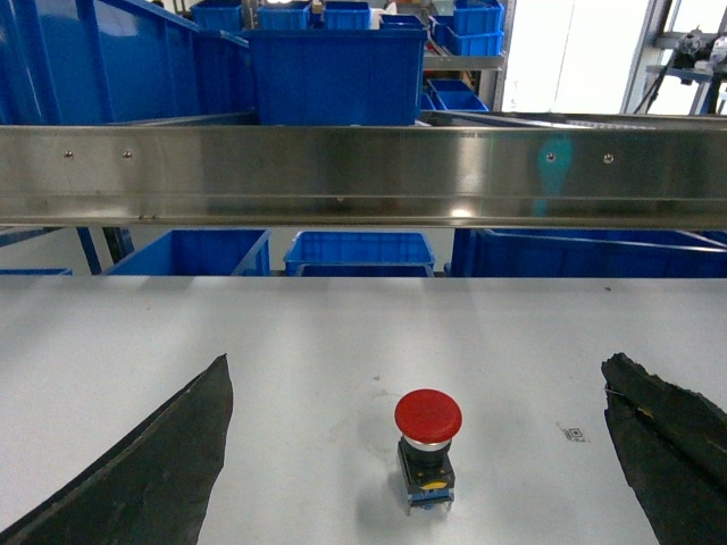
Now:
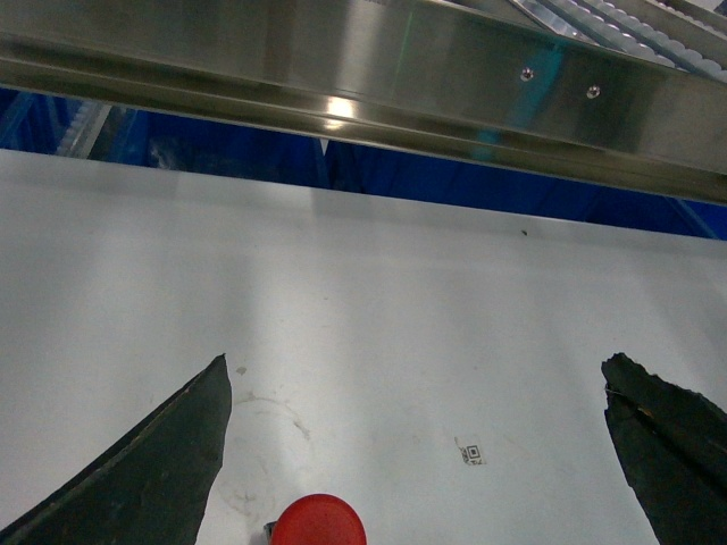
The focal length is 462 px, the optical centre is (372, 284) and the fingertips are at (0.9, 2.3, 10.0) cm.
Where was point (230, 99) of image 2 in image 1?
[359, 217]
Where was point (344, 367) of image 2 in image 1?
[455, 377]
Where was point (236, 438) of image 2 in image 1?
[376, 416]
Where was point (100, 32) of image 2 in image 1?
[265, 183]
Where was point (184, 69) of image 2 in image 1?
[326, 199]
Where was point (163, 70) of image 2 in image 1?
[312, 205]
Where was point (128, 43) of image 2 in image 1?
[285, 187]
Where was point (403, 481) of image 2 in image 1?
[511, 449]
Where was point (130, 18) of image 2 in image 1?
[285, 171]
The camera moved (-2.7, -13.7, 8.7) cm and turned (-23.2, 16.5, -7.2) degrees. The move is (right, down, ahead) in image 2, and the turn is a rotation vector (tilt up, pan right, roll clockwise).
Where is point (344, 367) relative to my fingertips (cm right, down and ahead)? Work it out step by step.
Same point in image 1: (455, 377)
Lens distortion: small
Corrected for the turn = (455, 377) rotated by (23.2, -16.5, 7.2) degrees = (319, 188)
Parallax in y = 188 - 367 = -179 px
Pixels from centre = 188 - 284 = -96 px
Depth = (focal length * move down - pixels from centre * move ahead) / parallax = (462 * (-13.7) - (-96) * 8.7) / (-179) = (-6329.4 - (-835.2)) / (-179) = -5494.2 / (-179) = 30.7 cm
Right of the camera = (x - centre x) * depth / focal length = (344 - 372) * 30.7 / 462 = -1.9 cm
Down from the camera = (y - centre y) * depth / focal length = (367 - 284) * 30.7 / 462 = 5.5 cm
From the fingertips = (right, down, depth) - fingertips = (-1.9, 5.5, 30.7) - (0.9, 2.3, 10.0) = (-2.8, 3.2, 20.7) cm
Between the fingers? no
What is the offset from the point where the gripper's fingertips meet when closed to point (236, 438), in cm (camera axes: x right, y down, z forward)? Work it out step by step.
Same point in image 1: (376, 416)
Lens distortion: small
Corrected for the turn = (376, 416) rotated by (23.2, -16.5, 7.2) degrees = (235, 217)
Parallax in y = 217 - 438 = -221 px
Pixels from centre = 217 - 284 = -67 px
Depth = (focal length * move down - pixels from centre * move ahead) / parallax = (462 * (-13.7) - (-67) * 8.7) / (-221) = (-6329.4 - (-582.9)) / (-221) = -5746.5 / (-221) = 26.0 cm
Right of the camera = (x - centre x) * depth / focal length = (236 - 372) * 26.0 / 462 = -7.7 cm
Down from the camera = (y - centre y) * depth / focal length = (438 - 284) * 26.0 / 462 = 8.7 cm
From the fingertips = (right, down, depth) - fingertips = (-7.7, 8.7, 26.0) - (0.9, 2.3, 10.0) = (-8.6, 6.4, 16.0) cm
Between the fingers? no
